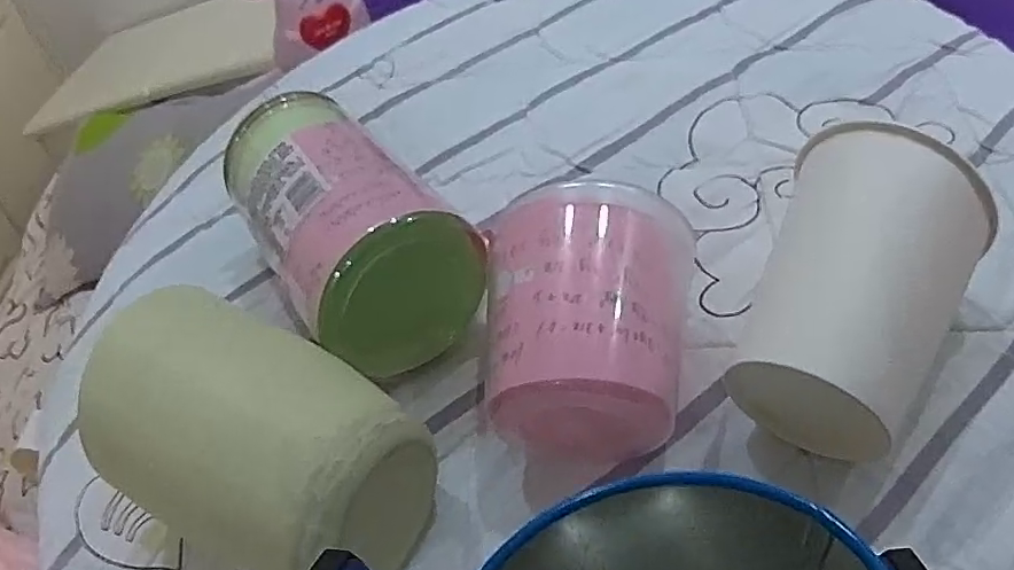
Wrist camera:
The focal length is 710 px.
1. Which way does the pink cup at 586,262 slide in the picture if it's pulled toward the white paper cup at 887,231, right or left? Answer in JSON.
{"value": "right"}
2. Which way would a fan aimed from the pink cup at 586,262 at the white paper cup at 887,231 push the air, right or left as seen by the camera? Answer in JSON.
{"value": "right"}
